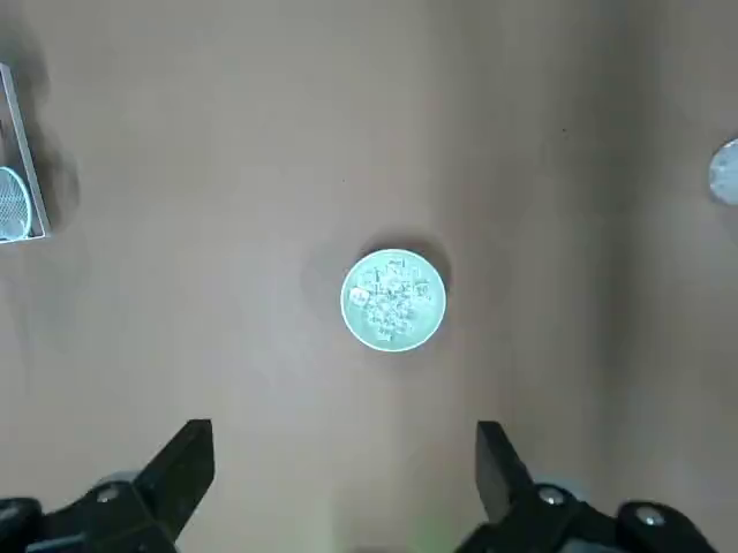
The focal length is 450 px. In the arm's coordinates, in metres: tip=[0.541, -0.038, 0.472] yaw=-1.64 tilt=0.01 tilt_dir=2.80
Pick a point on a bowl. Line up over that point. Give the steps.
Bowl: at (429, 327)
Spot straight below the gripper: (371, 273)
Gap right in the picture ~ 0.077 m
Gap up in the picture ~ -0.071 m
Picture right, in the arm's axes = (cos(yaw), sin(yaw)) = (cos(-1.64), sin(-1.64)) = (-0.069, -0.998)
Picture up, in the arm's axes = (-sin(yaw), cos(yaw)) = (0.998, -0.069)
Move = gap right * picture right + gap up * picture up = 0.077 * (-0.069, -0.998) + (-0.071) * (0.998, -0.069) = (-0.076, -0.072) m
New position = tip + move = (0.541, -0.038) + (-0.076, -0.072) = (0.465, -0.110) m
Length of the move = sqrt((-0.076)**2 + (-0.072)**2) = 0.105 m
Lined up before the move (within 0.02 m)? 0.105 >= 0.02, so no
